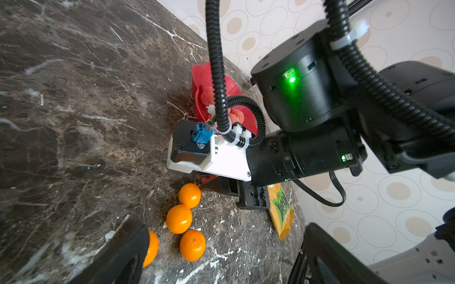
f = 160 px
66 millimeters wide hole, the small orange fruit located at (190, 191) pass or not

Yep.

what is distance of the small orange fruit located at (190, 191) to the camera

227 millimeters.

